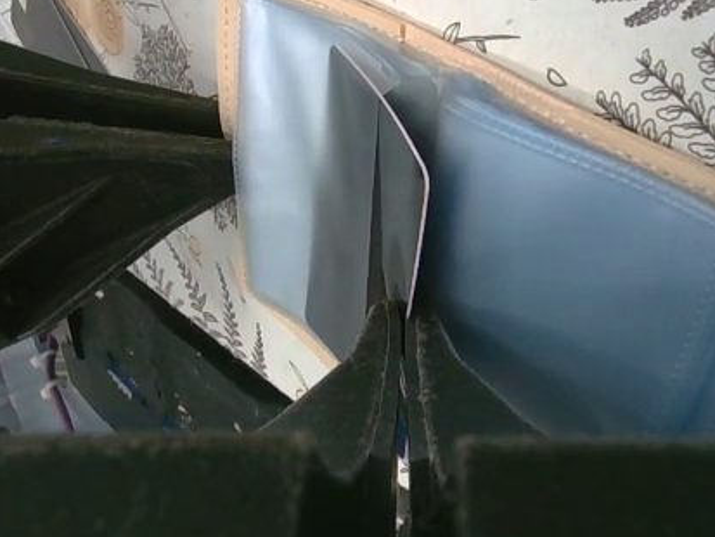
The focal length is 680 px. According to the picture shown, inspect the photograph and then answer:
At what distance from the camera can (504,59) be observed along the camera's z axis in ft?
0.396

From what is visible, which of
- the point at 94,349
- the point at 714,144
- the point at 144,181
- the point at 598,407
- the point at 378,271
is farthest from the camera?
the point at 94,349

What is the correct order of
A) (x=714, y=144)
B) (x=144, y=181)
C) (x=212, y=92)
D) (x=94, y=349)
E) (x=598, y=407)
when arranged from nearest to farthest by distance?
(x=714, y=144) → (x=598, y=407) → (x=144, y=181) → (x=212, y=92) → (x=94, y=349)

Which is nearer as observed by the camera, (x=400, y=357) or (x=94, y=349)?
(x=400, y=357)

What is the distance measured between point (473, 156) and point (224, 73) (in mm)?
87

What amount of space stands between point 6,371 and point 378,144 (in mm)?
747

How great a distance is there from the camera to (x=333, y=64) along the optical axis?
0.487 ft

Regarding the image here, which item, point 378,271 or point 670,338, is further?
point 378,271

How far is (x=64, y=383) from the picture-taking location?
528mm

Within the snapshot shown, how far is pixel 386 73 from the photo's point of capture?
137 mm

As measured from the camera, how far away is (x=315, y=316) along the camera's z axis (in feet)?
0.624

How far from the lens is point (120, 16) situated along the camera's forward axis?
24.5 cm

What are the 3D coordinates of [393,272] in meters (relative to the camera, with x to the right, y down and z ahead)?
(0.008, 0.001, 0.147)

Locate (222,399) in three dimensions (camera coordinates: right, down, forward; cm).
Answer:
(-5.7, 5.5, 29.7)

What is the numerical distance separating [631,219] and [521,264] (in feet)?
0.078

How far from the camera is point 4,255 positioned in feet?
0.582

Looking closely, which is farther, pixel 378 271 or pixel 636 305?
pixel 378 271

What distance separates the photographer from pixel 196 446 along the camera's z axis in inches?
1.35

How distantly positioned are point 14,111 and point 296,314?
0.089m

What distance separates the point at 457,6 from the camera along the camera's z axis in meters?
0.125

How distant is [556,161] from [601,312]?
0.026m

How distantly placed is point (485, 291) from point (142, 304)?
0.249 m

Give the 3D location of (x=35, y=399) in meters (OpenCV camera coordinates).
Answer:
(-0.299, 0.121, 0.665)
